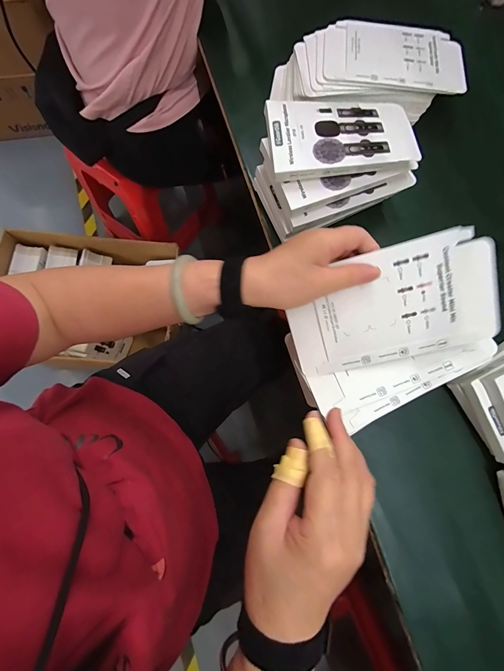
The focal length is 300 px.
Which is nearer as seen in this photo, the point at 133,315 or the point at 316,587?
the point at 316,587

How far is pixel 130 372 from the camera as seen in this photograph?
49.9 centimetres

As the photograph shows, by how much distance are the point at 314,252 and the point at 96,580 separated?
1.010 ft

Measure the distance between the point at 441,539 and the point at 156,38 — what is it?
83.4cm

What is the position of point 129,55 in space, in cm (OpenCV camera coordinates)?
(-19.9, -45.7, 49.2)

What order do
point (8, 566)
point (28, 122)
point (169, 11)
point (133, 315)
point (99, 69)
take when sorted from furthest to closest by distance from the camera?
point (28, 122)
point (99, 69)
point (169, 11)
point (133, 315)
point (8, 566)

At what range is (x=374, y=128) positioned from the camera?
35.1cm

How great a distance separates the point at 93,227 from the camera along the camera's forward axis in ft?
4.045

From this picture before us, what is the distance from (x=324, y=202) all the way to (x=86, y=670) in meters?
0.445

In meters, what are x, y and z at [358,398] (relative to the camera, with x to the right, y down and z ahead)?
(0.115, 0.068, 0.327)

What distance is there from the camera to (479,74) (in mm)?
502

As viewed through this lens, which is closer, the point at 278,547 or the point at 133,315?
the point at 278,547

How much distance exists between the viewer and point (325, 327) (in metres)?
0.318

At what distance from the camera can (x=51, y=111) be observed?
59.3 centimetres

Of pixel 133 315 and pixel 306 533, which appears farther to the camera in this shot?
pixel 133 315

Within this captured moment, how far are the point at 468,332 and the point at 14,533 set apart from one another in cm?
40.1

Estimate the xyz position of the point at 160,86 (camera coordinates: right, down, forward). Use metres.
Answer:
(-0.168, -0.460, 0.556)

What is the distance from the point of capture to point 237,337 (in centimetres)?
51.9

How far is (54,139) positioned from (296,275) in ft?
5.635

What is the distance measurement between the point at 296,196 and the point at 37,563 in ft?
1.289

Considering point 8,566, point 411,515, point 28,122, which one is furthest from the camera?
point 28,122

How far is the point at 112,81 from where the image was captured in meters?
0.522

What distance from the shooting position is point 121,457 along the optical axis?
13.59 inches
